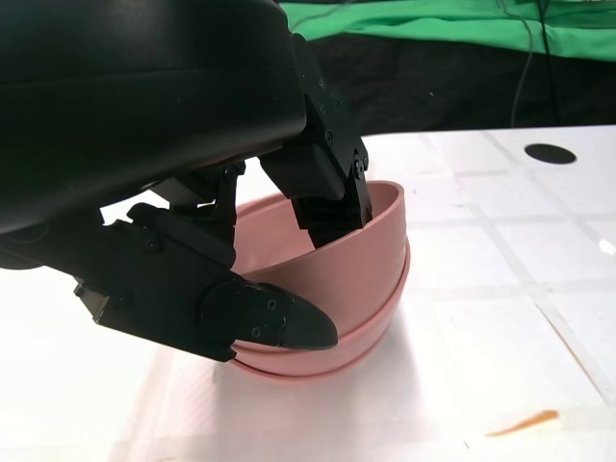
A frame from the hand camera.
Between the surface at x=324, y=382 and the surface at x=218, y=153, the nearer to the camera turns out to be the surface at x=218, y=153.
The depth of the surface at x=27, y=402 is 217 mm.
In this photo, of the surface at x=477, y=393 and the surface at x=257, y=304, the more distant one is the surface at x=477, y=393.
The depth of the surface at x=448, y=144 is 503 mm.
